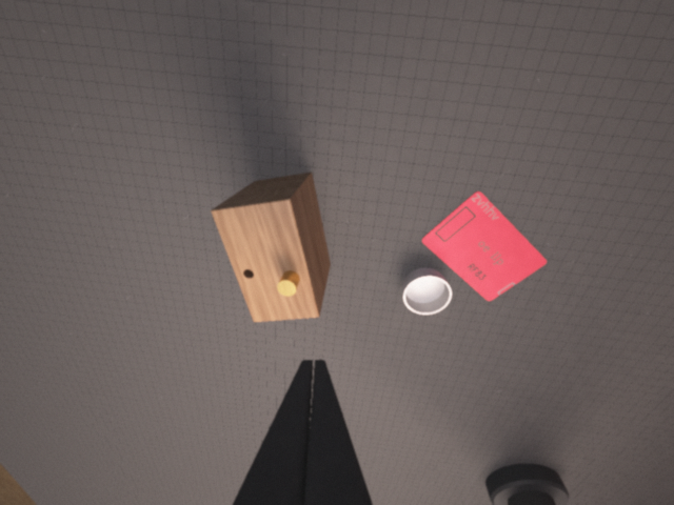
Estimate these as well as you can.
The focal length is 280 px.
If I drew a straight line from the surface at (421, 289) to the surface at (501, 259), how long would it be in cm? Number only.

6.6

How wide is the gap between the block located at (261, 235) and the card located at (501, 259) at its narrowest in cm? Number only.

7.6

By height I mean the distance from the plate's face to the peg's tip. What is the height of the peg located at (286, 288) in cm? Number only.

1.1

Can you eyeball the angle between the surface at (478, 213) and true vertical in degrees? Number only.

90

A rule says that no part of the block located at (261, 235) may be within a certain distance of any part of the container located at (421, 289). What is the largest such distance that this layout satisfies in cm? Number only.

6.3

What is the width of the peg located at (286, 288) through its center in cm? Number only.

1.1

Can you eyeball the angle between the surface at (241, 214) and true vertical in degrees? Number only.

90

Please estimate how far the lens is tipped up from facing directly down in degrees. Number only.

28

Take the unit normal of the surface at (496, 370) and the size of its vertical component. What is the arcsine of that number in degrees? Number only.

90

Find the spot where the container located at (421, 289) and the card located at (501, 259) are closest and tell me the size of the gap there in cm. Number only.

0.9

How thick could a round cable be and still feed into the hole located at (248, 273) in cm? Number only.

0.6

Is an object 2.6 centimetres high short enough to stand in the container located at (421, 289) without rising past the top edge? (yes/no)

No.

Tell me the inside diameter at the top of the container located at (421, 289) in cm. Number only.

3.5

